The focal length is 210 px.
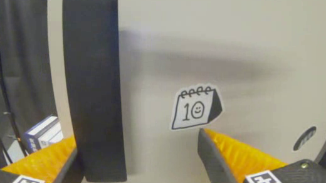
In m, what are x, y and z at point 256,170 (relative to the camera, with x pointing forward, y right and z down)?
(0.098, 0.052, 0.053)

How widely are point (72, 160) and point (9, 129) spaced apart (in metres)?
0.87

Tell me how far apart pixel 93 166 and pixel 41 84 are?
700 mm

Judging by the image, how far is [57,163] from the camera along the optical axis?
10.2 centimetres

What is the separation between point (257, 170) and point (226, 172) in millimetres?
18

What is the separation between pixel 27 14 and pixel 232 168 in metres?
0.81

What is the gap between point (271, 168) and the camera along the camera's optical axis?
0.318ft

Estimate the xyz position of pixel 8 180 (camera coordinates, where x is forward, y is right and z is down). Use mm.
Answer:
(69, -71, 55)

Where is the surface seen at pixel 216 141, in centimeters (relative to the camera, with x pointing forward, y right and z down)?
(14.1, 3.8, 4.2)

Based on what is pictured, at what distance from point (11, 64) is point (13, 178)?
749 millimetres

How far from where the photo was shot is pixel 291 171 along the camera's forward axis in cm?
8.3

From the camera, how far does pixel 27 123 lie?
70.2cm

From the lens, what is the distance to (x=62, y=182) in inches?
3.45

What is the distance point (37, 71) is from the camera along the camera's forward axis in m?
0.67

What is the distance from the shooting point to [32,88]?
2.247 feet

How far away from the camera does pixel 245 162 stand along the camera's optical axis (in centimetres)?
11.0

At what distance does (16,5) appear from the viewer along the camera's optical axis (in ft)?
1.80
